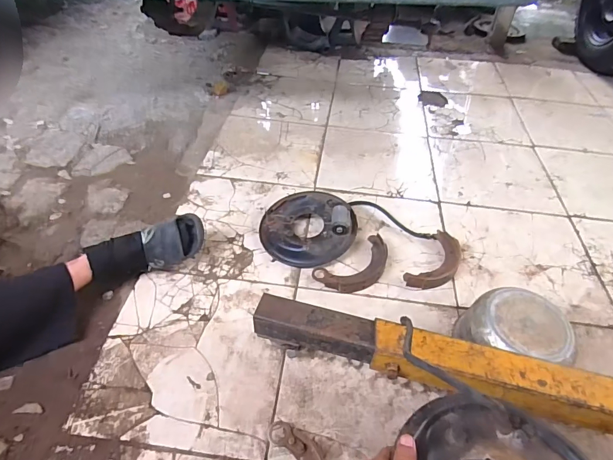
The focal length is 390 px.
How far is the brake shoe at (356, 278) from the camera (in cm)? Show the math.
Opposite edges: (316, 281), (384, 241)
Actual span across the view: about 21.0 cm
Span in pixels = sqrt((384 - 316)^2 + (281 - 241)^2) = 79 px
Depth = focal length * actual span / span in pixels = 390 * 21.0 / 79 = 103.7 cm
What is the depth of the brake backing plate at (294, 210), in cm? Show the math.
Opposite edges: (259, 230), (357, 230)
Actual span across the view: about 28.2 cm
Span in pixels = 357 - 259 = 98 px
Depth = focal length * actual span / span in pixels = 390 * 28.2 / 98 = 112.2 cm
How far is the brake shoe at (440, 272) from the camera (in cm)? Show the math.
Opposite edges: (449, 234), (409, 287)
Actual span across the view: about 17.9 cm
Span in pixels = sqrt((449 - 409)^2 + (287 - 234)^2) = 66 px
Depth = focal length * actual span / span in pixels = 390 * 17.9 / 66 = 105.8 cm
